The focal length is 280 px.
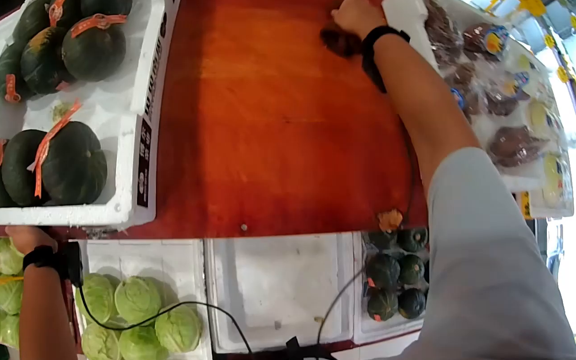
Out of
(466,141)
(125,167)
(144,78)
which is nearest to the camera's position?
(466,141)

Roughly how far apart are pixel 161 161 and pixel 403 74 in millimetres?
350

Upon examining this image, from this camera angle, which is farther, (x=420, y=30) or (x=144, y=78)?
(x=420, y=30)

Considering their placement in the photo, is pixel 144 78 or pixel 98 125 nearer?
pixel 144 78

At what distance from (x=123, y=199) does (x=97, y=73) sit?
221 mm

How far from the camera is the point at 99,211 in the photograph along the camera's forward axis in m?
0.252

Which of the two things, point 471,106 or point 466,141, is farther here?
point 471,106

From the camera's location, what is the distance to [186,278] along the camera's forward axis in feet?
2.440

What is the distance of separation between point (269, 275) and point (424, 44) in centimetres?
70.9

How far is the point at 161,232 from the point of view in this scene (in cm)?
36.9

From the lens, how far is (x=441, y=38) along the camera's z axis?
429 millimetres

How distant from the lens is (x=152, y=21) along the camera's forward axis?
32.1cm

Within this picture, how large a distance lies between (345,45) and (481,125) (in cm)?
36.3

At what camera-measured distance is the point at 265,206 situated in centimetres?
40.4

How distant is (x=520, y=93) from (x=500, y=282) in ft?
1.747

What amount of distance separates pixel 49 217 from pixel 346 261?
0.774m

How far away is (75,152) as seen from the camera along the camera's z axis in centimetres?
25.9

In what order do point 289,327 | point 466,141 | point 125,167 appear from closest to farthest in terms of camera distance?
1. point 466,141
2. point 125,167
3. point 289,327

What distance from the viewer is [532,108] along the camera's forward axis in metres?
0.567

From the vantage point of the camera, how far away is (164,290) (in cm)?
72.2

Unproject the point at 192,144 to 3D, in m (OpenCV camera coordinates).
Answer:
(-0.144, -0.056, 0.399)

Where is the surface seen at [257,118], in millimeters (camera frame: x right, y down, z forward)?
(-48, -98, 426)

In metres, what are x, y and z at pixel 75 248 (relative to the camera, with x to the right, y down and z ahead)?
(-0.320, 0.094, 0.314)
